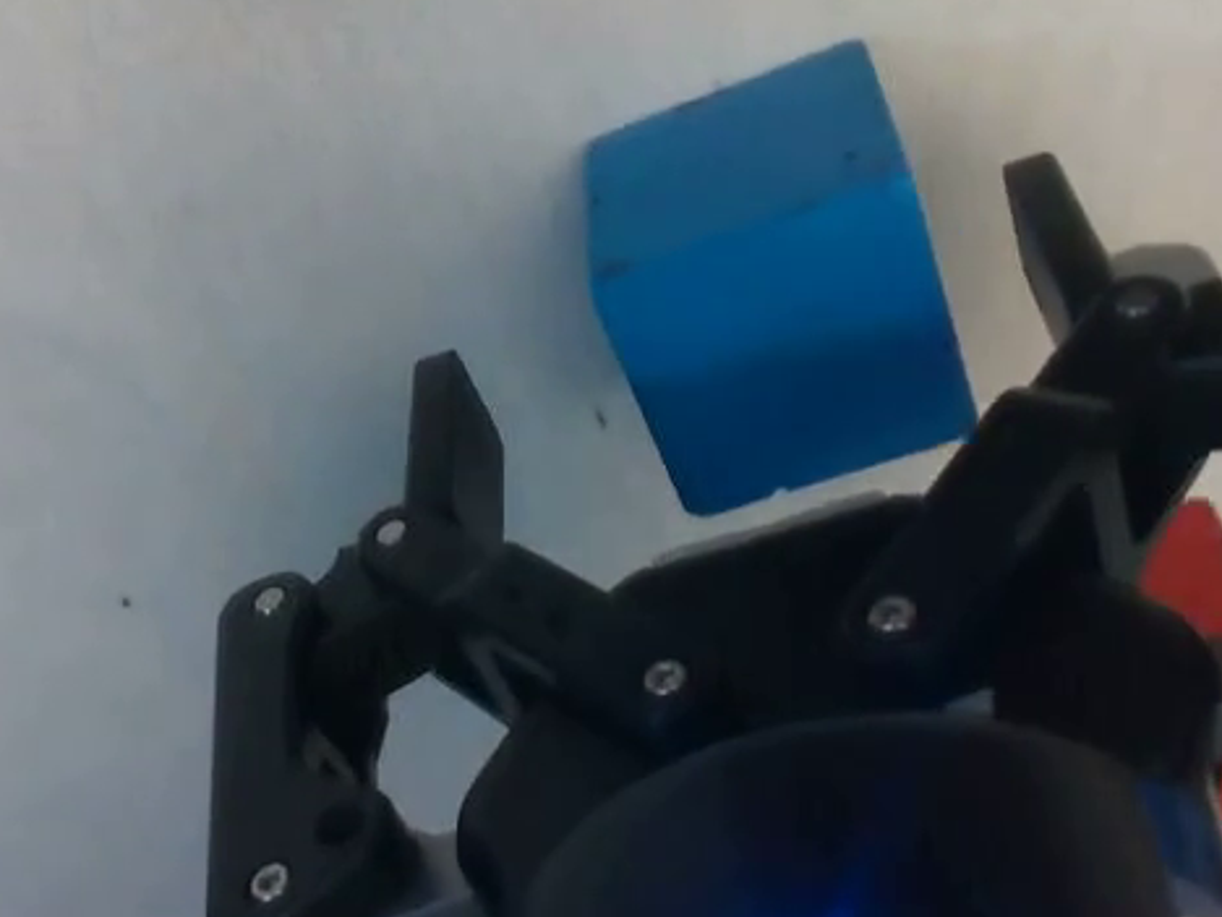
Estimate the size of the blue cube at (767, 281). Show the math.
Actual span: about 6.7 cm
Edge pixels: (707, 99), (832, 475)
Span in the image = sqrt((832 - 707)^2 + (475 - 99)^2) = 396 px
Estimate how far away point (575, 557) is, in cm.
33.4
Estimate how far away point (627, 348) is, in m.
0.243
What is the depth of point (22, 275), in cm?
29.5
